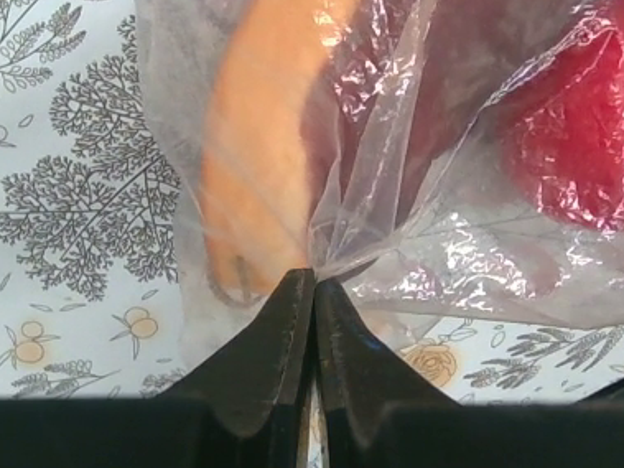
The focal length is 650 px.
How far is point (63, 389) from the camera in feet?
0.901

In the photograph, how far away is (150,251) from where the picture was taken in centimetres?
25.0

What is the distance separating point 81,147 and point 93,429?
0.213 meters

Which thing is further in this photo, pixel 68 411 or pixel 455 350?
pixel 455 350

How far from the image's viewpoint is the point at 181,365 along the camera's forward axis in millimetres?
275

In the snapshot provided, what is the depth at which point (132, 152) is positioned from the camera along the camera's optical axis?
0.232m

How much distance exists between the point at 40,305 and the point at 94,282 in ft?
0.079

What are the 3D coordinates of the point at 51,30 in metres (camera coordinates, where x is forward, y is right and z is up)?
(0.211, -0.086, 0.067)

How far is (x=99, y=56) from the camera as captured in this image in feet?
0.708

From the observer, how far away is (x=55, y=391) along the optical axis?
0.901 ft

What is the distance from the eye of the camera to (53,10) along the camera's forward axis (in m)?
0.208

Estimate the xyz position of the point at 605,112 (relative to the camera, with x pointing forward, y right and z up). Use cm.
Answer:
(17.7, 8.2, 3.4)

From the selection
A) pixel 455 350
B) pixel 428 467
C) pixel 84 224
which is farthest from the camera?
pixel 455 350

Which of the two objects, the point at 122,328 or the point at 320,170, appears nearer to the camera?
the point at 320,170

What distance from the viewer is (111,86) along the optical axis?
221mm

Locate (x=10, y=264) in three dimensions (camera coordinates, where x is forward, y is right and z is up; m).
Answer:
(0.247, -0.115, -0.011)

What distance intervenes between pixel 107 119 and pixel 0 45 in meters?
0.041

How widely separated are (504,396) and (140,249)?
0.580 ft

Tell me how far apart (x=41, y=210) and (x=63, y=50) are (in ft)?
0.197

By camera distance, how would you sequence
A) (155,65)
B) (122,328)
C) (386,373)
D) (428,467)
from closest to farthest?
(428,467) < (386,373) < (155,65) < (122,328)

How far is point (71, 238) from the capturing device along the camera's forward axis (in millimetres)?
244

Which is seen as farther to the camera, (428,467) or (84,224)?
(84,224)

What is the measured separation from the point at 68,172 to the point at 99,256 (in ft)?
0.116
